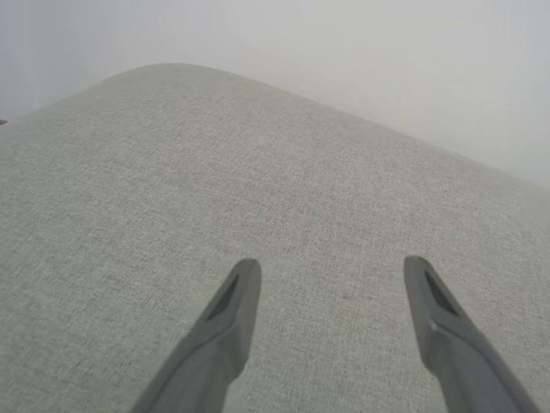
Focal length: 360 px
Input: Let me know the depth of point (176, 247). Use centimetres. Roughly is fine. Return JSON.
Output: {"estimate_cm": 24}
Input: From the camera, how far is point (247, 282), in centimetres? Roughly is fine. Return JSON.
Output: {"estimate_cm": 10}
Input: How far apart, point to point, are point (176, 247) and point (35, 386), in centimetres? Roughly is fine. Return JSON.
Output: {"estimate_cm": 9}
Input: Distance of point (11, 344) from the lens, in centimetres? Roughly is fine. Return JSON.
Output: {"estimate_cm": 19}
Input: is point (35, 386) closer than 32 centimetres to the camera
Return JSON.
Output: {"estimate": true}
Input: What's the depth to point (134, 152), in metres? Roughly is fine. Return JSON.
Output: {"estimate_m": 0.31}
